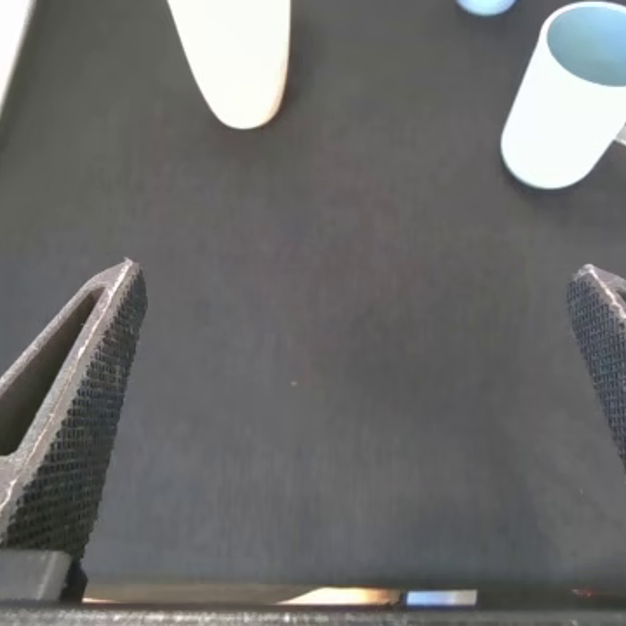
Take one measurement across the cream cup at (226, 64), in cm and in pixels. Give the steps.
Actual size ≈ 6.9 cm
Opposite edges: (188, 64), (287, 64)
Apparent size = 287 − 188 = 99 px
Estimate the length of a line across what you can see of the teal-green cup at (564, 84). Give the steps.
Actual size ≈ 6.7 cm
Opposite edges: (531, 60), (622, 128)
Apparent size = √((622 − 531)² + (128 − 60)²) = 114 px
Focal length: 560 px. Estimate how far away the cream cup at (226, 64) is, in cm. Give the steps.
Distance from the camera = focal length × actual size / apparent size = 560 × 6.9 / 99 = 39.0 cm
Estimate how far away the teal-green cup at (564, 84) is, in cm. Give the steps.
Distance from the camera = focal length × actual size / apparent size = 560 × 6.7 / 114 = 32.9 cm
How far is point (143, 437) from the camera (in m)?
0.330
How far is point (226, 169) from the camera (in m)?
0.416
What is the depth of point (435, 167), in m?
0.411
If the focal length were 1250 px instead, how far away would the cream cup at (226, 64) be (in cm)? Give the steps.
Distance from the camera = focal length × actual size / apparent size = 1250 × 6.9 / 99 = 87.1 cm
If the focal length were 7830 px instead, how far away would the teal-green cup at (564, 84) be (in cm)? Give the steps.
Distance from the camera = focal length × actual size / apparent size = 7830 × 6.7 / 114 = 460.2 cm
